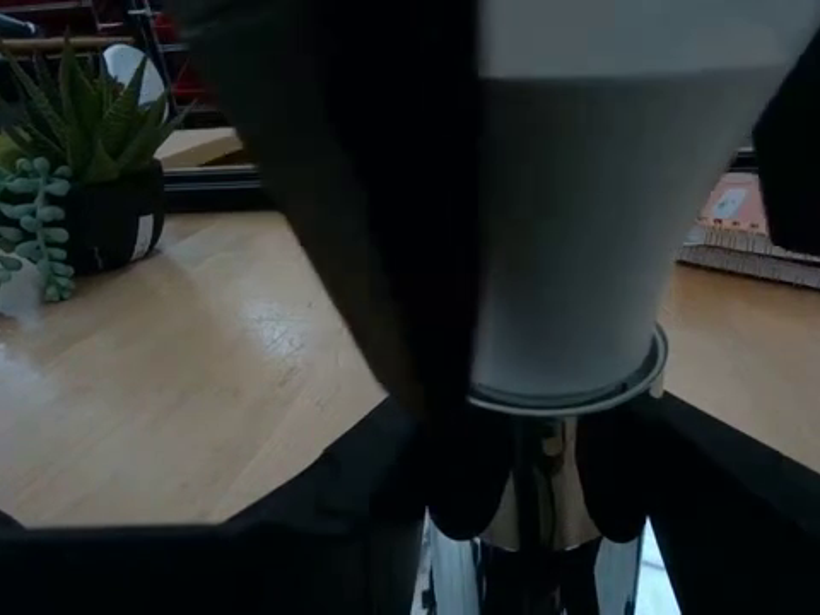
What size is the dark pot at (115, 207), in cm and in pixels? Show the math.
Physical size ~ 5.7 cm
Edges: (70, 235), (163, 205)
Size in the image = sqrt((163 - 70)**2 + (235 - 205)**2) = 98 px
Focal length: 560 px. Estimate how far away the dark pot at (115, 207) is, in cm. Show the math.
Depth = focal length * physical size / size in the image = 560 * 5.7 / 98 = 32.6 cm
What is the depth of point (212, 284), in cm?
31.0
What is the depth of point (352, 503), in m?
0.062
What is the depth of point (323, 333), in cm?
25.2
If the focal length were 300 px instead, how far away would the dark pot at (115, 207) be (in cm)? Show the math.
Depth = focal length * physical size / size in the image = 300 * 5.7 / 98 = 17.4 cm
